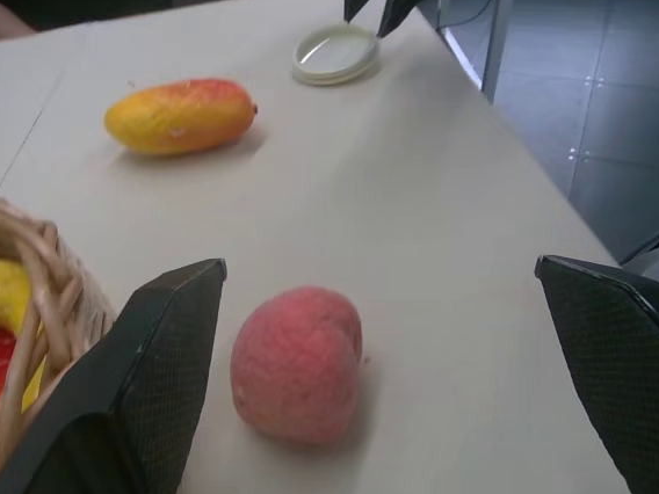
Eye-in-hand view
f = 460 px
**Question:** distance camera the spot at pixel [337, 419]
**Answer:** ~7.0 inches

**Question:** Estimate the camera's range to the spot at pixel [439, 164].
**Answer:** ~12.5 inches

**Question:** Distance from camera to the spot at pixel [326, 372]: does it exceed 5 inches? (Y/N)
**Answer:** Y

**Question:** Taking depth into account, what's the distance between the spot at pixel [439, 164] and the spot at pixel [337, 419]?
**Answer:** ~7.9 inches

**Question:** how far away is the spot at pixel [147, 91] from the camera in this shot
**Answer:** ~13.2 inches

**Question:** depth from camera for the spot at pixel [339, 46]
**Answer:** ~17.7 inches

**Question:** Find the distance between the spot at pixel [379, 364] and the camera.
**Answer:** ~8.5 inches

